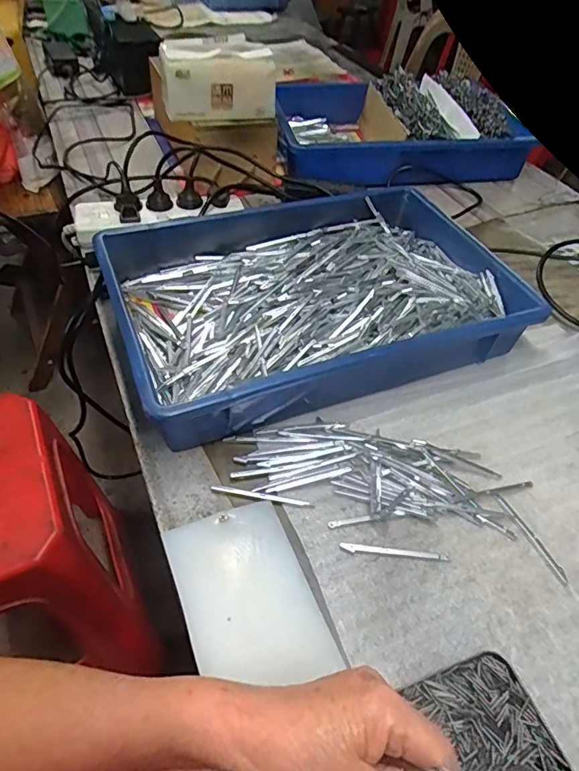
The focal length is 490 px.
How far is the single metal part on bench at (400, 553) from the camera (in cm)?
41.0
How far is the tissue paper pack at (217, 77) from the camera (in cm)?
69.9
